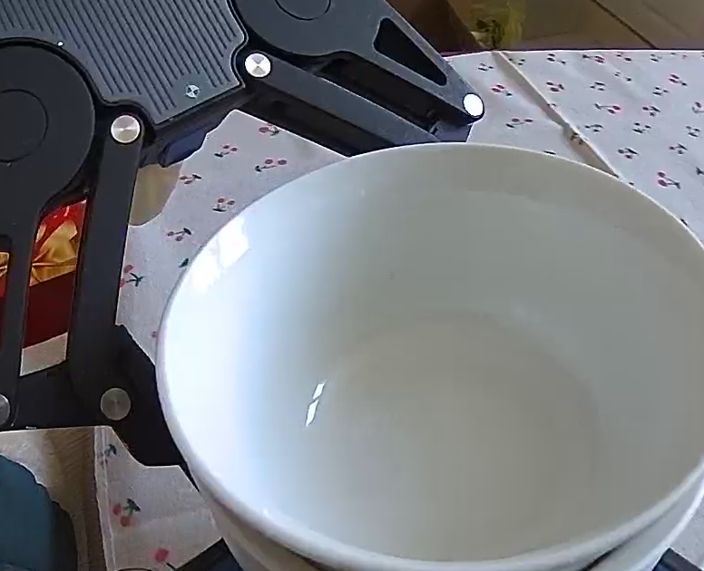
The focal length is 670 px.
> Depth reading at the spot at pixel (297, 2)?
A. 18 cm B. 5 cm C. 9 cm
A
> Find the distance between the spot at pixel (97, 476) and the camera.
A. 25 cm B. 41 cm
A
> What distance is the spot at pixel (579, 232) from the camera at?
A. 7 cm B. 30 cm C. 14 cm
C
